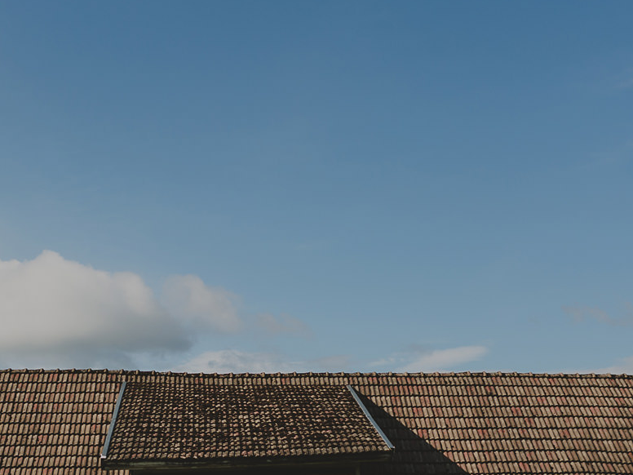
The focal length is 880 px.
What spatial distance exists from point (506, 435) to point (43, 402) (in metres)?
9.21

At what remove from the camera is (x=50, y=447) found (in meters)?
16.0

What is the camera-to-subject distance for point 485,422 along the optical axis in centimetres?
1768

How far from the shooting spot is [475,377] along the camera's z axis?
1896 cm

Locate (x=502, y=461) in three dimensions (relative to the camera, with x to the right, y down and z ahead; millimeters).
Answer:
(3476, 4239, 16701)

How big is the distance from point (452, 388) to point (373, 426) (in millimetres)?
4481

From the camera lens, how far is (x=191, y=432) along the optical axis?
13.9 metres

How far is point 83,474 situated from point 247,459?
4.11m

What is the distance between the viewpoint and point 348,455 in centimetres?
1325

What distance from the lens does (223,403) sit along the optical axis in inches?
604

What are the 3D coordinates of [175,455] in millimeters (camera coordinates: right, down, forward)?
(-2131, 3304, 13010)

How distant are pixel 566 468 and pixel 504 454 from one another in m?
1.14

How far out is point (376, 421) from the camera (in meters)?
17.2

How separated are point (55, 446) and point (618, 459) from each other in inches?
422

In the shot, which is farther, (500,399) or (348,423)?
(500,399)

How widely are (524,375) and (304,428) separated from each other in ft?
22.6

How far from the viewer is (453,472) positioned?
1627 centimetres

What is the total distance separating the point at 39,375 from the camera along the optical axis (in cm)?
1797

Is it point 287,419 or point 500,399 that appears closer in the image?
point 287,419

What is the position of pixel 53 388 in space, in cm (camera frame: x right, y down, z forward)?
(-541, 312, 1754)
